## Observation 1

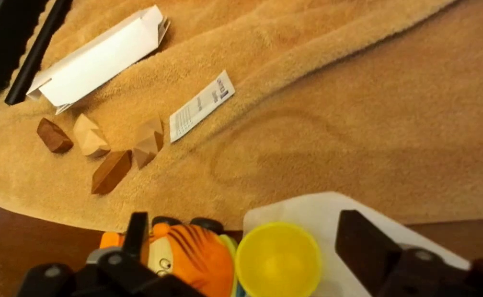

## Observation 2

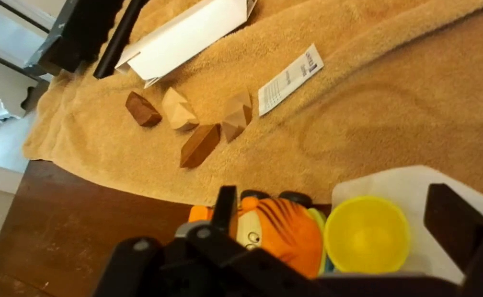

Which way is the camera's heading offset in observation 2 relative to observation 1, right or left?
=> left
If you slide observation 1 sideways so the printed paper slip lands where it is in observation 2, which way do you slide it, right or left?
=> right
